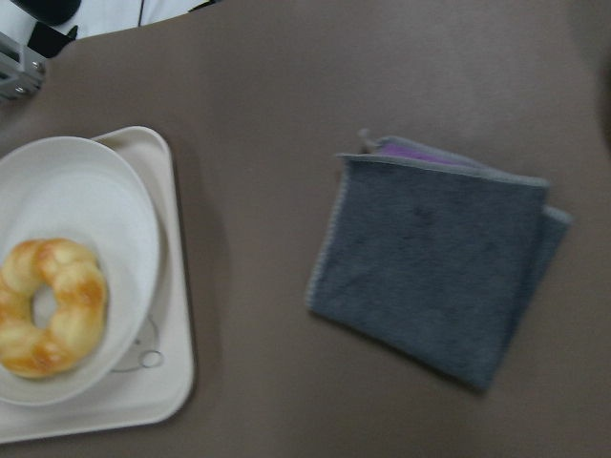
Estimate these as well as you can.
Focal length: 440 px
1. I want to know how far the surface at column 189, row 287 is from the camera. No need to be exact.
0.33 metres
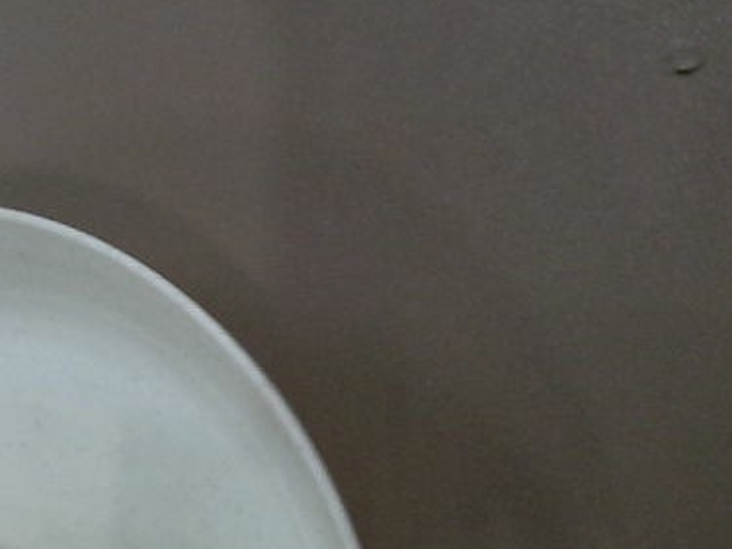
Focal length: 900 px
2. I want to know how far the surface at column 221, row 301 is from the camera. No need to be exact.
0.19 metres
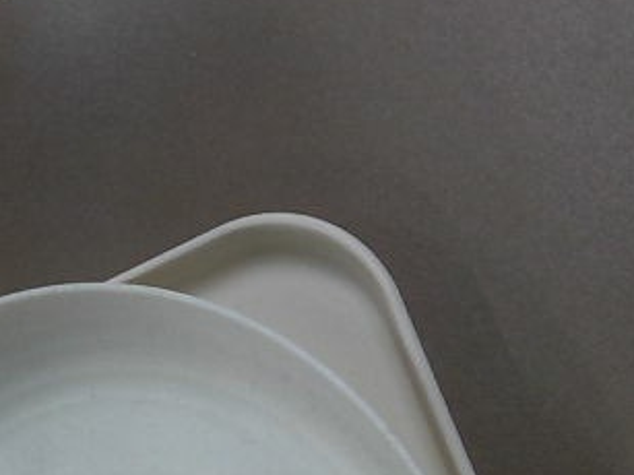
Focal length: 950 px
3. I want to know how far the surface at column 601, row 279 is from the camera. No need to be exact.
0.22 metres
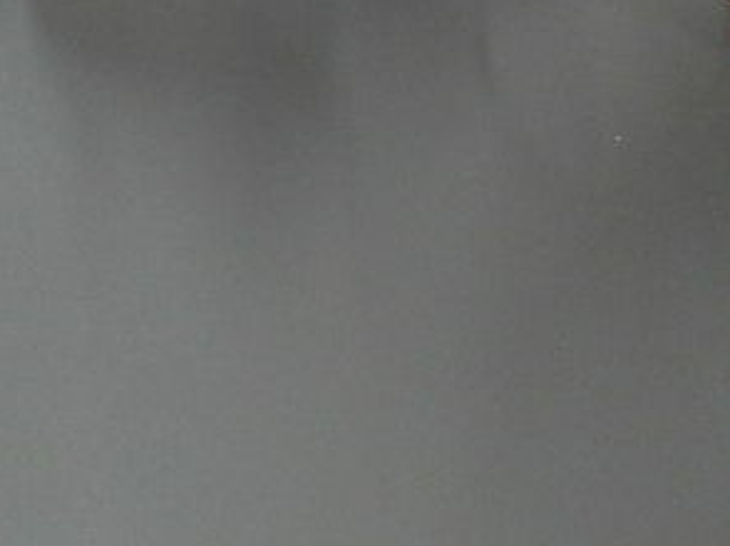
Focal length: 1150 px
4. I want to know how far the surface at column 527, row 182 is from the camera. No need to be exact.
0.41 metres
